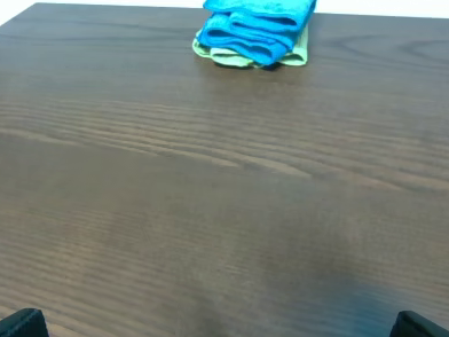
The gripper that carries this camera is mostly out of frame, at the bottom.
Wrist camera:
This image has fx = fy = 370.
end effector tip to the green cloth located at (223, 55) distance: 39.6 cm
